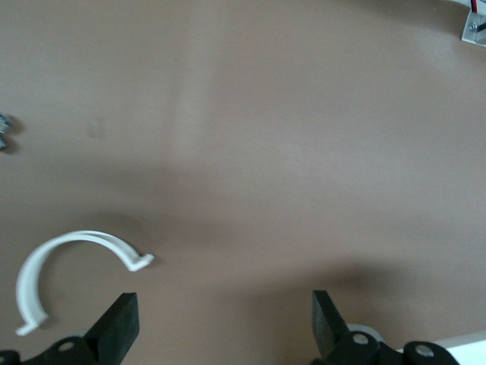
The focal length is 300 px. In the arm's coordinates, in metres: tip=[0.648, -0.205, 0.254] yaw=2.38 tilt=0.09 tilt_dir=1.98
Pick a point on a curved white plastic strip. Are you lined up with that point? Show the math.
Curved white plastic strip: pixel (44, 254)
Going straight down, the gripper lands at: (223, 207)
Error right in the picture ≈ -0.249 m
Error up in the picture ≈ -0.056 m
Picture right, in the arm's axes = (cos(yaw), sin(yaw)) = (cos(2.38), sin(2.38)) = (-0.724, 0.690)
Picture up, in the arm's axes = (-sin(yaw), cos(yaw)) = (-0.690, -0.724)
Move = error right × picture right + error up × picture up = -0.249 × (-0.724, 0.690) + (-0.056) × (-0.690, -0.724) = (0.219, -0.131) m
New position = tip + move = (0.648, -0.205) + (0.219, -0.131) = (0.867, -0.336) m
Length of the move = √(0.219² + (-0.131)²) = 0.255 m
Lined up (within 0.02 m)? 0.255 ≥ 0.02, so no
